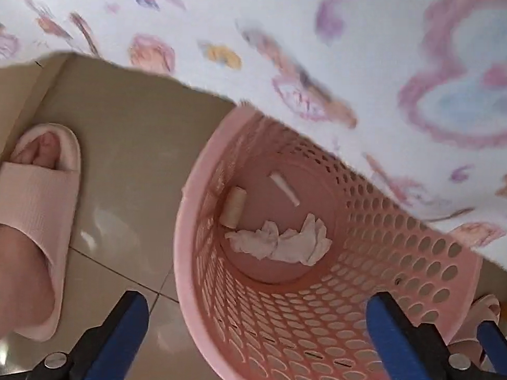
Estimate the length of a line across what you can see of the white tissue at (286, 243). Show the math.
Physical span ≈ 11.2 cm
Edges: (239, 252), (326, 236)
Apparent span = √((326 − 239)² + (252 − 236)²) = 88 px
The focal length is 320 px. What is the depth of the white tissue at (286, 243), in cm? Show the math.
Distance from the camera = focal length × physical span / apparent span = 320 × 11.2 / 88 = 40.7 cm
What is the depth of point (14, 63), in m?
0.130
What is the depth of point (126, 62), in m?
0.130
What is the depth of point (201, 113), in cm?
36.7
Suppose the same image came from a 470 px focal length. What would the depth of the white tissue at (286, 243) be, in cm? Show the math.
Distance from the camera = focal length × physical span / apparent span = 470 × 11.2 / 88 = 59.8 cm
